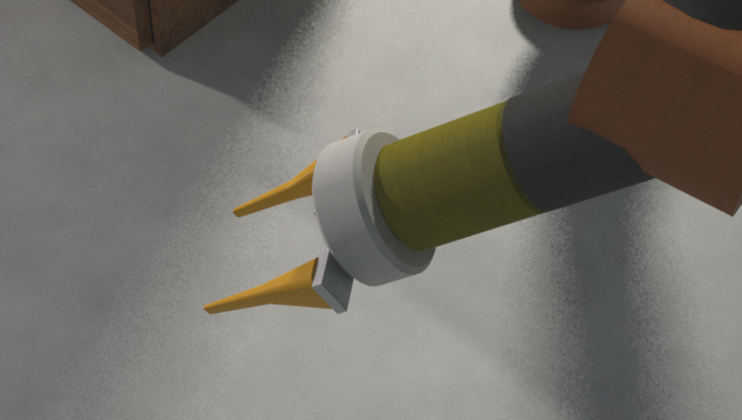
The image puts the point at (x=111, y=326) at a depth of 80.5 cm.
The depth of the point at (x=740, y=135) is 48.6 cm.
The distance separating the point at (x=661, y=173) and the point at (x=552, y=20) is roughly 46.6 cm.
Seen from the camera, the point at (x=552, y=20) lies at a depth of 96.3 cm.
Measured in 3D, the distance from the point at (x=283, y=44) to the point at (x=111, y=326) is 25.7 cm.
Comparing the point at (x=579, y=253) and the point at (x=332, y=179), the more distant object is the point at (x=579, y=253).
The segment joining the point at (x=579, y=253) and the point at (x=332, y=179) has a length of 32.4 cm.
